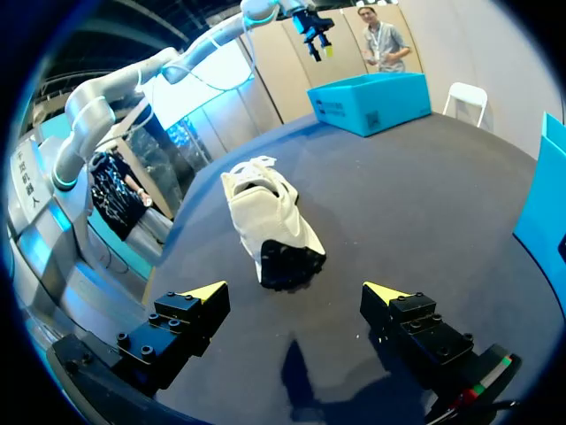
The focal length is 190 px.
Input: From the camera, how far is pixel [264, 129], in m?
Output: Roughly 1.86 m.
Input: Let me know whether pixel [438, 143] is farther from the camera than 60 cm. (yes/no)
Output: no
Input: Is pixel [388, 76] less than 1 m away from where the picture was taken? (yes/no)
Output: yes
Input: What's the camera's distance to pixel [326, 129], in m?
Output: Maybe 0.58 m.
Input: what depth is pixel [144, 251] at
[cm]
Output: Roughly 113 cm.
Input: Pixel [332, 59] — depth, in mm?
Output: Roughly 1645 mm.
